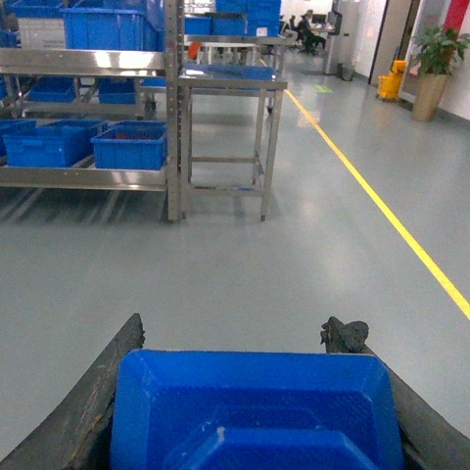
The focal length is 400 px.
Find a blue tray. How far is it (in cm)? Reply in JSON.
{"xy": [186, 405], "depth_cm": 5.9}
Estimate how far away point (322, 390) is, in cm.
6.2
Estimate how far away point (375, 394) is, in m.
0.062
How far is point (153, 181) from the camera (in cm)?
201.5
